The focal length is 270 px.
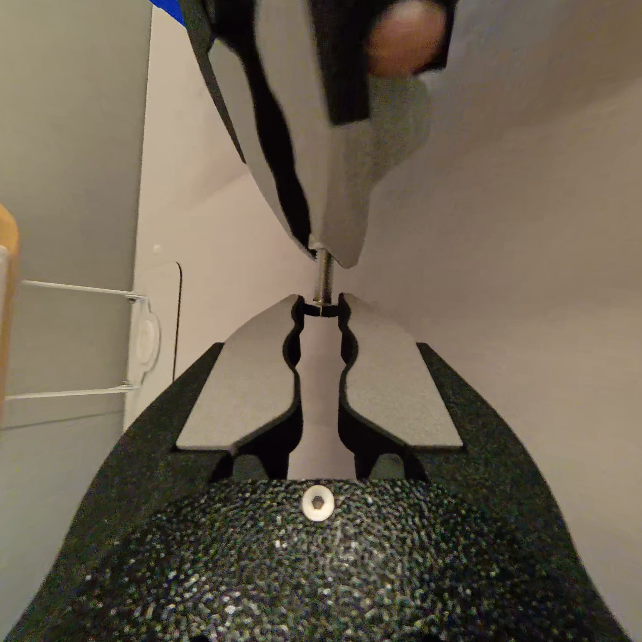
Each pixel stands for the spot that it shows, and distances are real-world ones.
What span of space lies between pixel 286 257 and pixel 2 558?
1.799 feet

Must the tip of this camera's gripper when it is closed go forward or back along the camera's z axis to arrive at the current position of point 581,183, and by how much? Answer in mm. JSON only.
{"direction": "back", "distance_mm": 32}

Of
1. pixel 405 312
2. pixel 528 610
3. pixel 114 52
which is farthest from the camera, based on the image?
pixel 114 52

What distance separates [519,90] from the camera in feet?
0.424

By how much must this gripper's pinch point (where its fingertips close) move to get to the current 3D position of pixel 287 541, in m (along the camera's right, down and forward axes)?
(-0.006, 0.047, -0.099)

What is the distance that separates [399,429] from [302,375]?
0.141 metres

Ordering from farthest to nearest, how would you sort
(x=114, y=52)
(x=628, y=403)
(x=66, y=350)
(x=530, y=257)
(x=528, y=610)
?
(x=114, y=52) > (x=66, y=350) > (x=530, y=257) > (x=628, y=403) > (x=528, y=610)

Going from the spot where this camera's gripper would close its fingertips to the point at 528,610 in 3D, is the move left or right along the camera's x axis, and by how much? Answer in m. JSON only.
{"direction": "right", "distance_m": 0.030}

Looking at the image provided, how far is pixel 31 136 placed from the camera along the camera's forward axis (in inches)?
15.72

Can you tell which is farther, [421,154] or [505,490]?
[421,154]

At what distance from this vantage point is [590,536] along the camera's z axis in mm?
101

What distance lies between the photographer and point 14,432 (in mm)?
369

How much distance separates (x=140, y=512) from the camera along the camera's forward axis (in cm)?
5.2

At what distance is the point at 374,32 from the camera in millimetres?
70

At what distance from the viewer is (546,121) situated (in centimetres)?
12.1

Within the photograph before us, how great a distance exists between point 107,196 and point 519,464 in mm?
631

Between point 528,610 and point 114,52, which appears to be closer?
point 528,610

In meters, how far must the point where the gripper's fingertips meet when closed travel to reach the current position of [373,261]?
0.052

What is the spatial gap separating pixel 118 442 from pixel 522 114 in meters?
0.202

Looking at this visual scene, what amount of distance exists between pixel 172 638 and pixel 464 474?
0.057 metres

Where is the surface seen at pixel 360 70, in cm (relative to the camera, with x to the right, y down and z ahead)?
(1.0, -6.5, 7.0)

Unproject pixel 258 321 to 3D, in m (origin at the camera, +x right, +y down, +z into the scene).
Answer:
(-0.025, 0.000, 0.108)

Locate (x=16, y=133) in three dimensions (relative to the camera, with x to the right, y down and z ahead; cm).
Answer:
(-43.8, -27.0, 38.8)

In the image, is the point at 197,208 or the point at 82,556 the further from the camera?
the point at 197,208

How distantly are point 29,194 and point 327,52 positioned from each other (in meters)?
0.552

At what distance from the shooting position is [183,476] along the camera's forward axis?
0.057 m

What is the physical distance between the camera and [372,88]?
87mm
